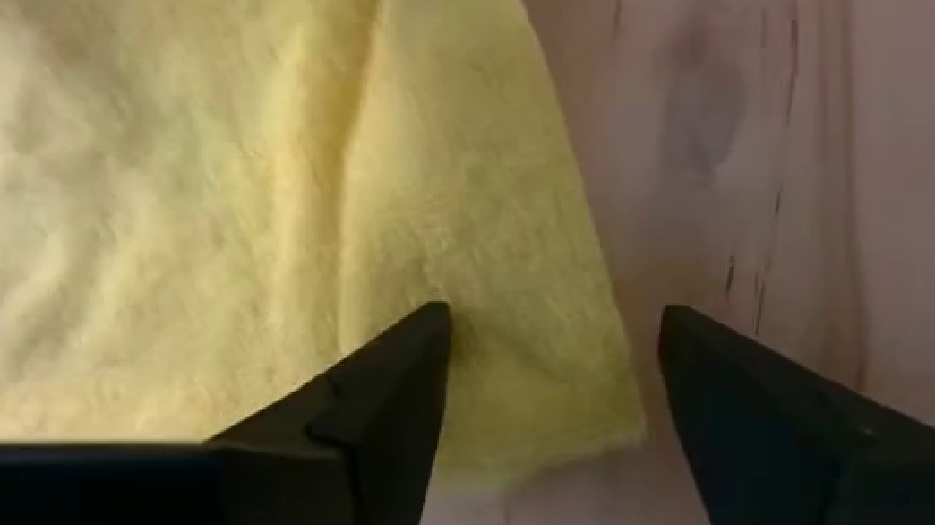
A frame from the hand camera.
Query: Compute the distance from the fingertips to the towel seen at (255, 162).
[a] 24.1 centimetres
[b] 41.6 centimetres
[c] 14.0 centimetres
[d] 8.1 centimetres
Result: d
